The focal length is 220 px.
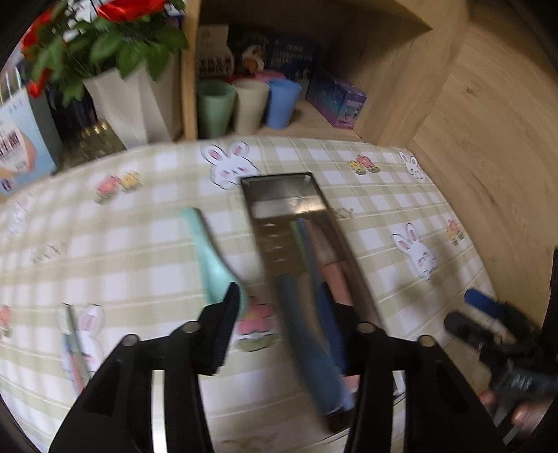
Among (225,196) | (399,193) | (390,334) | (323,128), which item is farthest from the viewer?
(323,128)

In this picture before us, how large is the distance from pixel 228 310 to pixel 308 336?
0.116 metres

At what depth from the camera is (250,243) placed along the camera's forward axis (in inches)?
9.53

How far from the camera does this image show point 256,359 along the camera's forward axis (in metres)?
0.174

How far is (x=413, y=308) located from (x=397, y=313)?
0.105 ft

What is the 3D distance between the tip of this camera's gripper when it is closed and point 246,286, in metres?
0.091

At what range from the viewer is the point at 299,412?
0.487 ft

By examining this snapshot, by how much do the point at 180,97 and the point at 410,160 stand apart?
53.9 cm

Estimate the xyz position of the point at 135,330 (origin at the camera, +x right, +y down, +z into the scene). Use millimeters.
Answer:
(-140, 98, 161)

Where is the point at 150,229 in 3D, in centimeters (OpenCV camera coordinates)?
(-15.2, -0.3, 22.6)

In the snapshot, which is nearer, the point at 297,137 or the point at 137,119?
the point at 137,119

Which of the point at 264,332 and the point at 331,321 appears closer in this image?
the point at 331,321

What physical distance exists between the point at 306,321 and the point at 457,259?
0.334 m

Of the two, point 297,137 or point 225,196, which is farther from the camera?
point 297,137

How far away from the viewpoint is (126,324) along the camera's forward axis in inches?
6.33

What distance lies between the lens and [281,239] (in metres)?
0.253

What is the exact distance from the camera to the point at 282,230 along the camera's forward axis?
26.1 centimetres

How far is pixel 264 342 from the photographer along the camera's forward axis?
185 millimetres

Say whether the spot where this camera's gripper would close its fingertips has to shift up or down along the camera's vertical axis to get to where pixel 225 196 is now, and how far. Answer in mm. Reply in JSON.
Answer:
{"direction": "up", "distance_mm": 81}

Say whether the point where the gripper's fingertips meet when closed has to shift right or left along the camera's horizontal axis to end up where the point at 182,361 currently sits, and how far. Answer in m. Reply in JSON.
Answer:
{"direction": "left", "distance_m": 0.032}

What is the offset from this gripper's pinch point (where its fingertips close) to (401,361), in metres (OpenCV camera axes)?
(0.046, 0.014, -0.071)

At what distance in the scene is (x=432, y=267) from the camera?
276 mm

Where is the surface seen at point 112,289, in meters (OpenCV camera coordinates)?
(-0.178, 0.062, 0.176)

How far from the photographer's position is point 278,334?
0.630 feet

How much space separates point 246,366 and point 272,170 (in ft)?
0.876

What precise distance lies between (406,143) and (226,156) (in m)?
0.474

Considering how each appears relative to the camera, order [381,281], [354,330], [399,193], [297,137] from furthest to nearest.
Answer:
[297,137] → [399,193] → [381,281] → [354,330]
